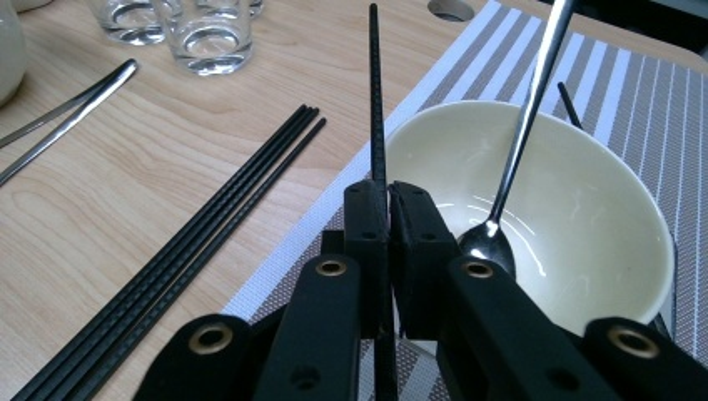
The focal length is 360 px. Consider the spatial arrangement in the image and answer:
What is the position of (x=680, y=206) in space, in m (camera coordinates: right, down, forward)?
(0.221, 0.004, 0.243)

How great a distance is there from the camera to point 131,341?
0.166 meters

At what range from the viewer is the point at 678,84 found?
12.93 inches

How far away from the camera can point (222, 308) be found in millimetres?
181

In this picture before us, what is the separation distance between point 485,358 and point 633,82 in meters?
0.380

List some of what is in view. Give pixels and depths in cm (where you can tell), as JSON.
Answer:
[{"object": "chopstick", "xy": [376, 101]}, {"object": "bowl", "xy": [586, 219], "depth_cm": 17.7}, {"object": "table", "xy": [122, 204], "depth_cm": 21.1}, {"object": "spoon", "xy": [521, 136], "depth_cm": 17.9}]

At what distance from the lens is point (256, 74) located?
0.952 feet

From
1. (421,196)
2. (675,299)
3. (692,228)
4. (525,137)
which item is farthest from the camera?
(692,228)

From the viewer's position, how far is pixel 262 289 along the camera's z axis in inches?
7.40

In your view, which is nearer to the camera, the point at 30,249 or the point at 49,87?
the point at 30,249

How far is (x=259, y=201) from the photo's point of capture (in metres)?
0.220

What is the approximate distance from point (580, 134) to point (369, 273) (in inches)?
5.91

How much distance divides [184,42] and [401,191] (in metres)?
0.241

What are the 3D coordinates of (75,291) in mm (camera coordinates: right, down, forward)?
(-139, 46, 180)

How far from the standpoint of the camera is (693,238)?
0.229 m

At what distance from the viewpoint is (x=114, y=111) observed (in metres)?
0.255

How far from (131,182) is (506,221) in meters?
0.225

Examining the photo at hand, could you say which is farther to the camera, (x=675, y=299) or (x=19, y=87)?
(x=19, y=87)
